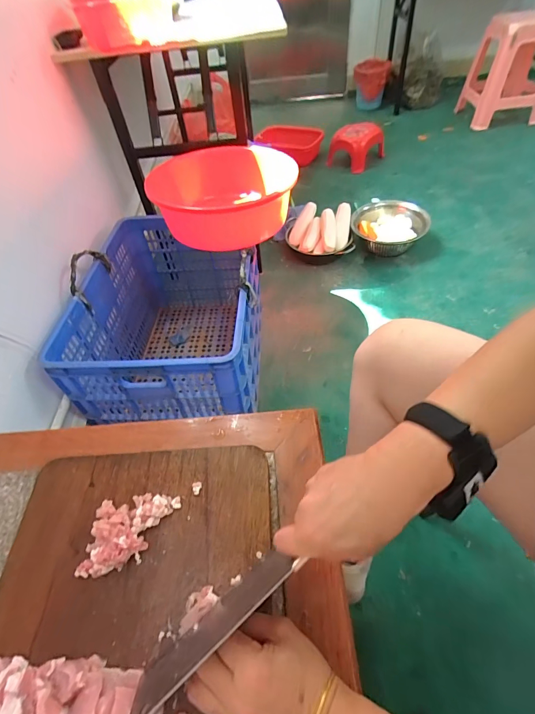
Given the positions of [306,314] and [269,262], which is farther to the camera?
[269,262]

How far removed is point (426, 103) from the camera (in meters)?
2.157

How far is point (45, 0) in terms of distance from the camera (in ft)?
2.850

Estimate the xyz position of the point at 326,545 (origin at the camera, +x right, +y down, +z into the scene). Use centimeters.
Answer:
(4.7, 14.9, 28.1)

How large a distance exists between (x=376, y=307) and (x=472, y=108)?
1634mm

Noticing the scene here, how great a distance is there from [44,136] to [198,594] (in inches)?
51.03

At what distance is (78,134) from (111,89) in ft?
0.619

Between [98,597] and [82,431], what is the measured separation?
23.5 centimetres

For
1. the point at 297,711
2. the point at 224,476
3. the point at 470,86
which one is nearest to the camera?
the point at 297,711

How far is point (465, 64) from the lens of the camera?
2.039 m

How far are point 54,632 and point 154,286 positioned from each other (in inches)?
42.70

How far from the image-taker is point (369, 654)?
2.294ft

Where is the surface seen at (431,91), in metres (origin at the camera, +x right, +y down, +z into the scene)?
(0.961, -1.555, 2.071)

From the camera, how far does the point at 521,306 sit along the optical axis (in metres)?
1.215

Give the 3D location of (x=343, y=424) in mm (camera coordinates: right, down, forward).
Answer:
(227, 201, 1058)

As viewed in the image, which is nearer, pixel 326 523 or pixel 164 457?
pixel 326 523

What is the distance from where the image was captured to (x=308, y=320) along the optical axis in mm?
1309

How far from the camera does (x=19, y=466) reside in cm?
50.7

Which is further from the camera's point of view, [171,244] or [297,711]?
[171,244]

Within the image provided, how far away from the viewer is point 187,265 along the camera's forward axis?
1.236 m

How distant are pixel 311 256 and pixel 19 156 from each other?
1.044 meters

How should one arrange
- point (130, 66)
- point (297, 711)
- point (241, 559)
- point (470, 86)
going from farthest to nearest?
point (470, 86), point (130, 66), point (241, 559), point (297, 711)

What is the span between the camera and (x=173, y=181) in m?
1.044
